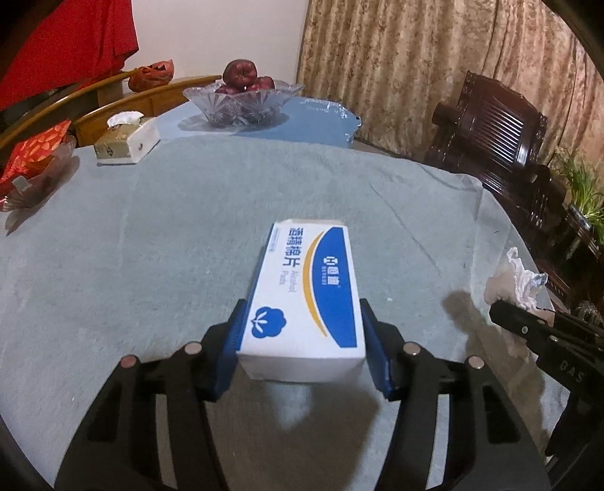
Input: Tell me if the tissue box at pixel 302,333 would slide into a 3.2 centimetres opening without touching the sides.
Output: no
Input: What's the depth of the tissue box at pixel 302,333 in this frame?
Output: ~9.4 centimetres
